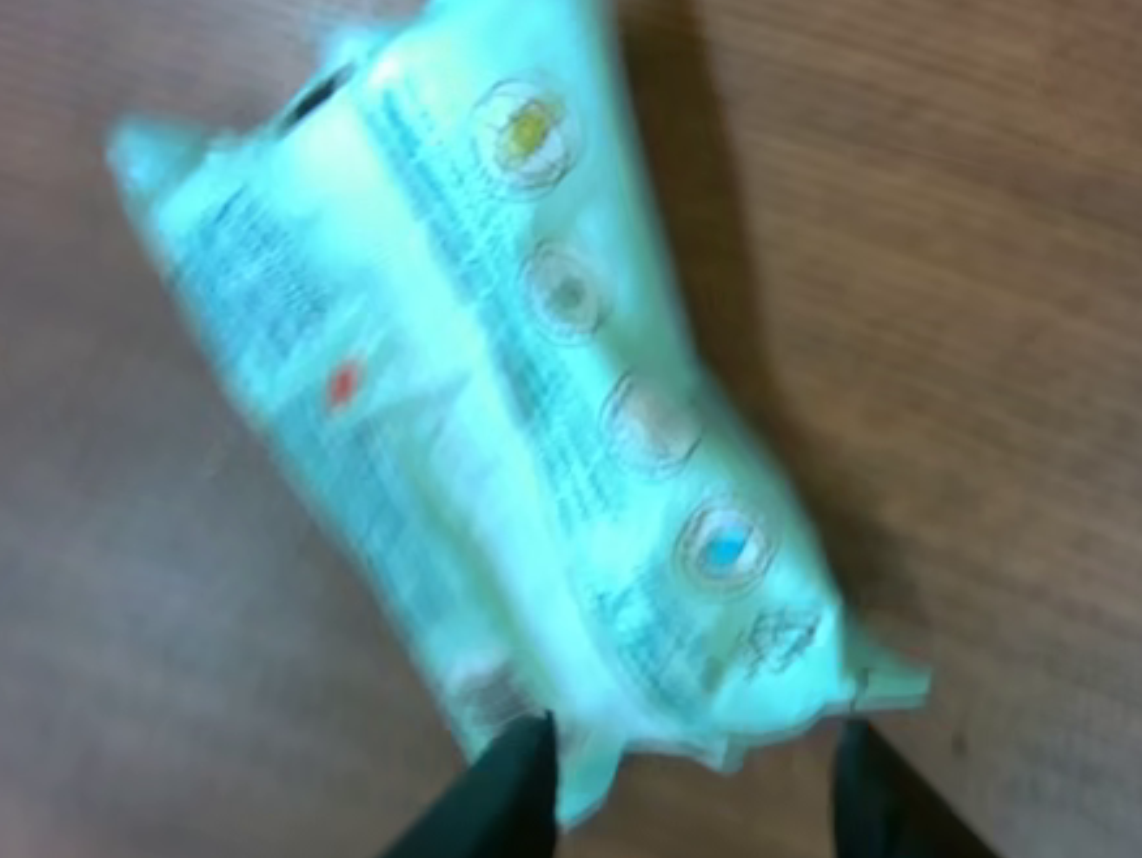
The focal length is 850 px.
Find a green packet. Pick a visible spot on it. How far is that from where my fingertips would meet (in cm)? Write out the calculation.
Where the fingertips would meet: at (691, 756), depth ≈ 9.5 cm
Green packet: at (408, 249), depth ≈ 11.2 cm
Forward = object depth − fingertip depth = 11.2 − 9.5 = 1.7 cm
Right of the fingertips ≈ -3.8 cm
Down from the fingertips ≈ -6.1 cm
Distance = √(forward² + right² + down²) = √(1.7² + (-3.8)² + (-6.1)²) = 7.4 cm
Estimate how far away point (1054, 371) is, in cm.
12.9
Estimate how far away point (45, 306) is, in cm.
15.3
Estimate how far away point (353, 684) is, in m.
0.161
